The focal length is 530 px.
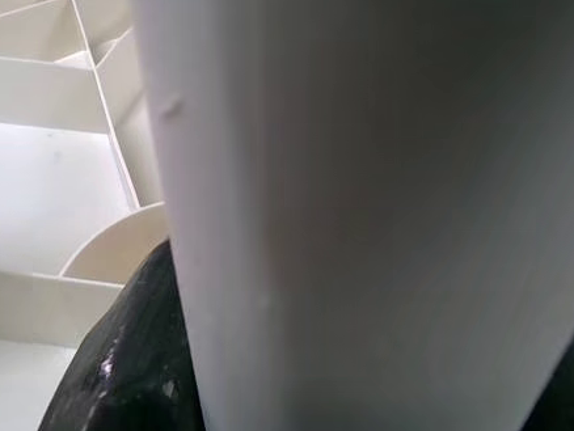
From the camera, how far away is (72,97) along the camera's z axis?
272 mm

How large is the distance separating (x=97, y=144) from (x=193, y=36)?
0.226 meters

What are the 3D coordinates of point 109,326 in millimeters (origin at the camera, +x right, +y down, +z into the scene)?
(-21, 13, 63)

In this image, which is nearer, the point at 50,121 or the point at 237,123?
the point at 237,123

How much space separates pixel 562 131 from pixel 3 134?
269 millimetres

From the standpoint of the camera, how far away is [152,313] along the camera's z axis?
0.063 m

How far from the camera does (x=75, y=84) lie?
10.76 inches

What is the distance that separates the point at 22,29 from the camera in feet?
1.030

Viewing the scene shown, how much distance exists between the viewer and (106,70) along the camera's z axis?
28.9cm

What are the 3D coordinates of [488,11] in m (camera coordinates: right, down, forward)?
(0.016, -0.016, 0.041)

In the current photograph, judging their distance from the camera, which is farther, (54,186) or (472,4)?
(54,186)

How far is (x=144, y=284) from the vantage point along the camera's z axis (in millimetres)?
66

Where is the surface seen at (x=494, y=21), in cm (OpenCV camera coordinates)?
(1.7, -1.5, 4.1)

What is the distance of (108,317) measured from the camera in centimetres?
6.5

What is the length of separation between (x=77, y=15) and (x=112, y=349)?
1.075 ft

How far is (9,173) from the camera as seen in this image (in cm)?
23.5

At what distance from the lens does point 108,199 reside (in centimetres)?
22.4
